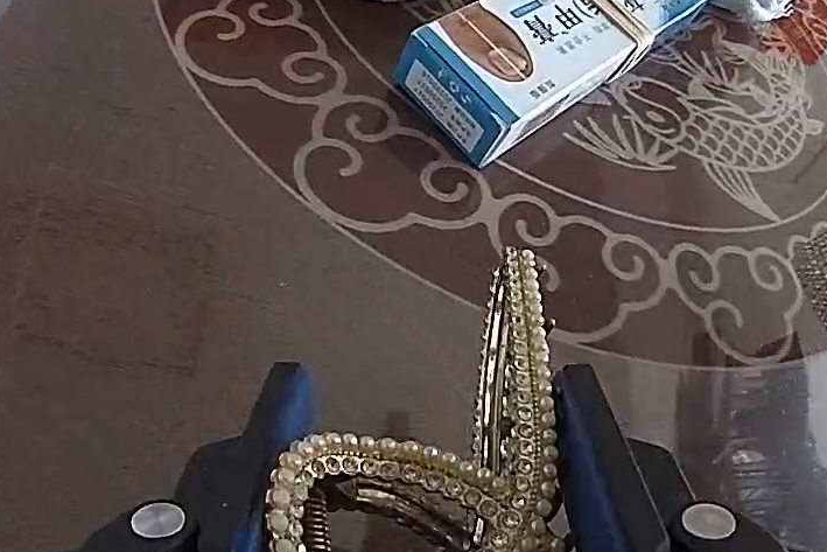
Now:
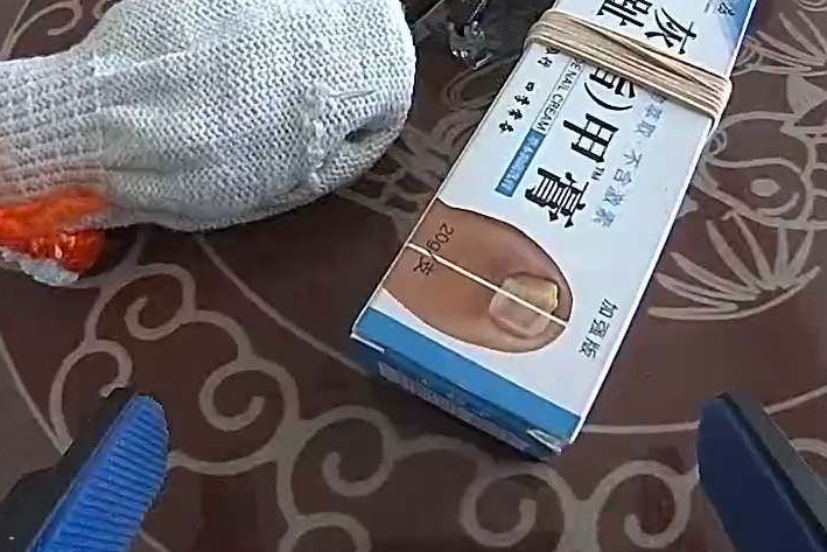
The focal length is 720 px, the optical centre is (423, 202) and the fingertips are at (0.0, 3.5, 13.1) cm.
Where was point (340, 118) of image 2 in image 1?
out of view
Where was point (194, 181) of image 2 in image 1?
out of view
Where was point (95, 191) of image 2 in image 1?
out of view
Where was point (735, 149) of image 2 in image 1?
[643, 91]
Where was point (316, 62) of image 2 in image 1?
out of view
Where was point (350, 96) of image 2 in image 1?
out of view
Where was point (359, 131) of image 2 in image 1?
out of view
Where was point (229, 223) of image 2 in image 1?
out of view
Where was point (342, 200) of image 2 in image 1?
[402, 8]
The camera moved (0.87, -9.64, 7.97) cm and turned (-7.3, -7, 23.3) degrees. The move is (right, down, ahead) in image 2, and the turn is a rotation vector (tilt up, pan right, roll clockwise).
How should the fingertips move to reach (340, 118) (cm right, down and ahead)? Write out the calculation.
Same point in image 1: out of view, so can't triangulate
Depth ≈ 14.4 cm
Right of the camera = (x − centre x) × depth ÷ focal length = (340 − 423) × 14.4 ÷ 720 = -1.7 cm
Down from the camera = (y − centre y) × depth ÷ focal length = (118 − 202) × 14.4 ÷ 720 = -1.7 cm
From the fingertips = (right, down, depth) − fingertips = (-1.7, -1.7, 14.4) − (0.0, 3.5, 13.1) = (-1.7, -5.2, 1.3) cm
If I closed now, would that point be between the fingertips? no
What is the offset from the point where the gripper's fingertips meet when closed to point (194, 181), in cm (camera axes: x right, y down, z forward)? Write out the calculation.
Same point in image 1: out of view, so can't triangulate
Depth ≈ 13.8 cm
Right of the camera ≈ -4.6 cm
Down from the camera ≈ -0.4 cm
From the fingertips = (right, down, depth) − fingertips = (-4.6, -0.4, 13.8) − (0.0, 3.5, 13.1) = (-4.6, -3.9, 0.7) cm
If I closed now, would that point be between the fingertips? no
